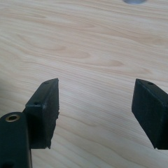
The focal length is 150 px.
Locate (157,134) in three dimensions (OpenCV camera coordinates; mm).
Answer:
(37, 25, 77)

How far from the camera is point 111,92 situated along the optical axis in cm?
19.2

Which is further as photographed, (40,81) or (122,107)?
(40,81)

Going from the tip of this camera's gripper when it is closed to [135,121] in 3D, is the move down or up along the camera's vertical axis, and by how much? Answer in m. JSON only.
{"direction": "down", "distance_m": 0.035}

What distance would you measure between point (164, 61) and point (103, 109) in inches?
4.26

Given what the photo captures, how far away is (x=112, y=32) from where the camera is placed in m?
0.25

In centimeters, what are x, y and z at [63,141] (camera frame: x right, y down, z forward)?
(-2.3, 6.3, 16.6)

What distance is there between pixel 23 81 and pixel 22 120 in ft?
0.52

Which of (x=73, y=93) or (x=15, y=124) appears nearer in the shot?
(x=15, y=124)

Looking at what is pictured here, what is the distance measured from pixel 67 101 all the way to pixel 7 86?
0.09 metres

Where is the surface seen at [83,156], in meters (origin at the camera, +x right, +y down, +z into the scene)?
(0.000, 0.075, 0.157)

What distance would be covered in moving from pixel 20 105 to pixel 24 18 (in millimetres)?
185

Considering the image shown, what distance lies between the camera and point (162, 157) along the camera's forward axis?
0.15 metres

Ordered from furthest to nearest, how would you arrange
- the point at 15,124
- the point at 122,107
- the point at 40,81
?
the point at 40,81 > the point at 122,107 > the point at 15,124

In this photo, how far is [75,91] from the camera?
0.646 ft

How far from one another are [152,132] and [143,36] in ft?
0.63

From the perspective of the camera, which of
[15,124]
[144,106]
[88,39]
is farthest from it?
[88,39]

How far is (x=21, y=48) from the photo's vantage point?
248 mm

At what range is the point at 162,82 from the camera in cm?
19.2

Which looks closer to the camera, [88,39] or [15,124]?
[15,124]

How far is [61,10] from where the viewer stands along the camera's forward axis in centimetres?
29.2

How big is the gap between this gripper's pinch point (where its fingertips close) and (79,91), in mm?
85

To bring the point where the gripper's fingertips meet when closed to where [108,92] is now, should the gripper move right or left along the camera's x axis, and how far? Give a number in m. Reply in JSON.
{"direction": "right", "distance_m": 0.024}

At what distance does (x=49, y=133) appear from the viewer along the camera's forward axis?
0.08 metres

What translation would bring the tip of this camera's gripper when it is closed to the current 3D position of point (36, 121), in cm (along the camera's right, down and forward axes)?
(-2.9, 1.1, -4.1)

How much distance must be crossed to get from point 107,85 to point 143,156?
8.9 centimetres

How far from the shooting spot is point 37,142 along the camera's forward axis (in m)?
0.07
